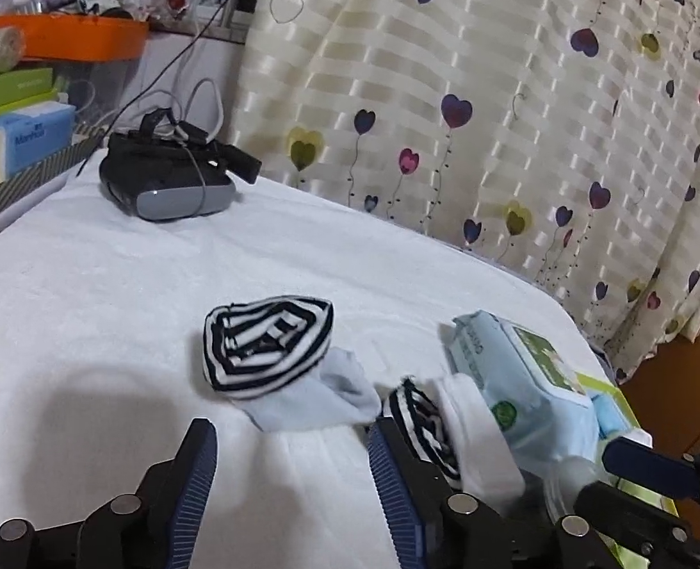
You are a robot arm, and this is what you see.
> Range to point (326, 153) in cm?
Approximately 65.4 cm.
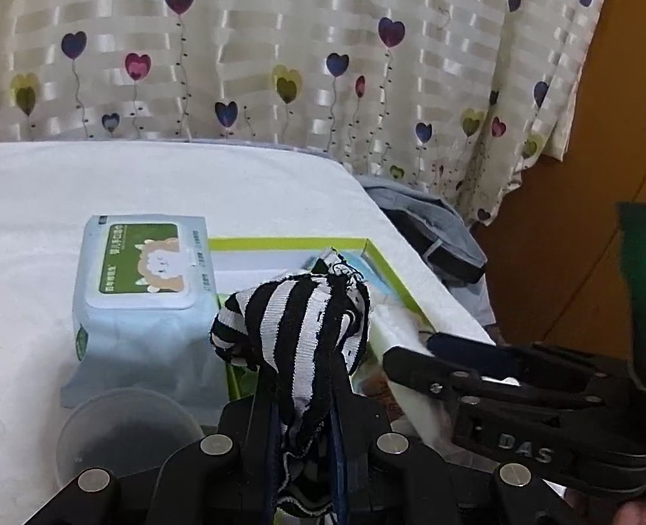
> Range to point (134, 498) in cm?
Approximately 6.4 cm.
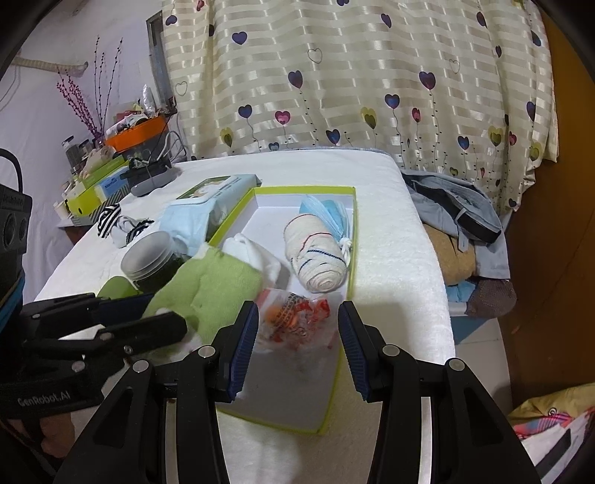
> Range to point (312, 255) in cm?
Approximately 19.6 cm.
